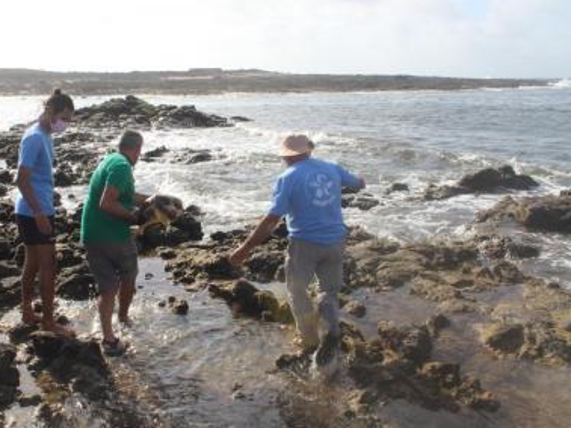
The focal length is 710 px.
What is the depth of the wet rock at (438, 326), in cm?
799.2
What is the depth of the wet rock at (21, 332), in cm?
781.2
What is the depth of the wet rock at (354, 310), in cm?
847.7
